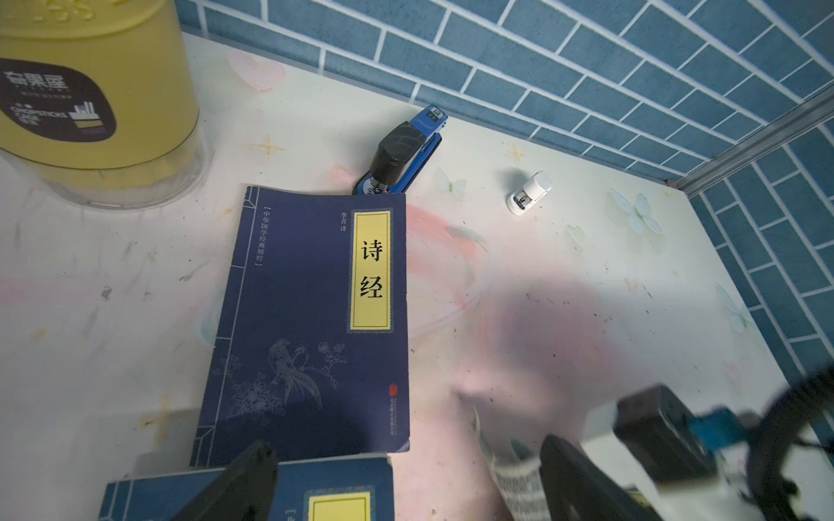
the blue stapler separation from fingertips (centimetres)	21.7
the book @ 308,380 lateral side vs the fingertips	left
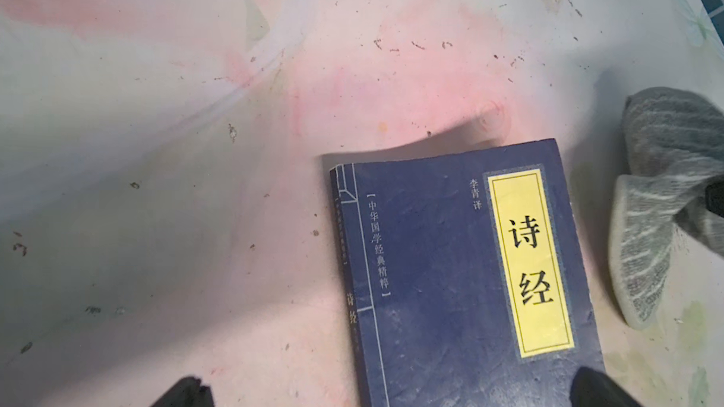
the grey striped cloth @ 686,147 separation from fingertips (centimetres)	27.5
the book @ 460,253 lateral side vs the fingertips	right
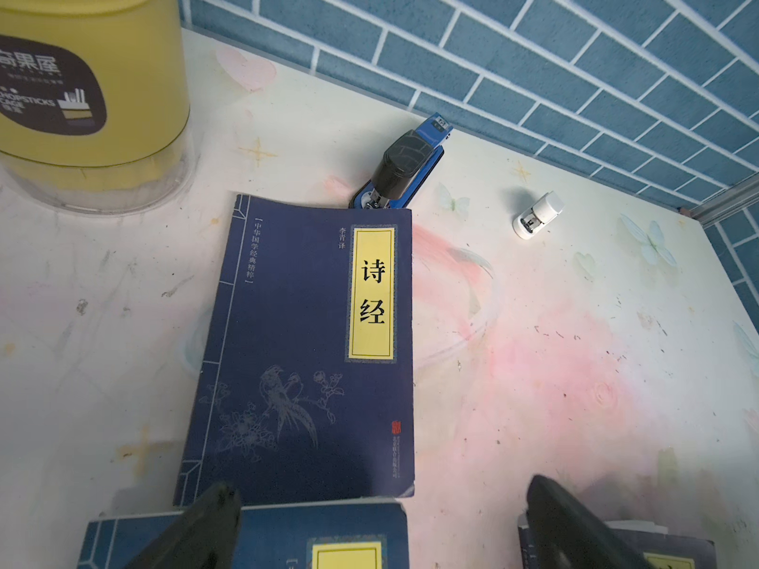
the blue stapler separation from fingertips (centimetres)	22.0
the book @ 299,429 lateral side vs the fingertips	left
